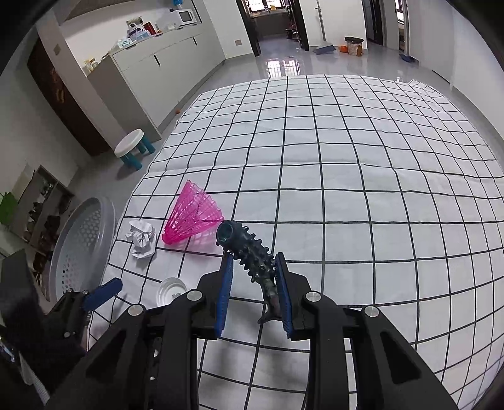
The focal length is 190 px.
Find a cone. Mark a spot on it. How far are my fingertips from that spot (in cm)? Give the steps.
Where the fingertips would meet: pixel (254, 268), depth ≈ 12.9 cm
Cone: pixel (192, 218), depth ≈ 20.3 cm
Ahead = object depth - fingertip depth = 20.3 - 12.9 = 7.4 cm
Right of the fingertips ≈ -6.6 cm
Down from the fingertips ≈ -3.3 cm
Distance = sqrt(ahead^2 + right^2 + down^2) = sqrt(7.4^2 + (-6.6)^2 + (-3.3)^2) = 10.5 cm
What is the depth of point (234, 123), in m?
0.311
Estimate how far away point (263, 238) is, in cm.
18.6
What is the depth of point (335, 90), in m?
0.307
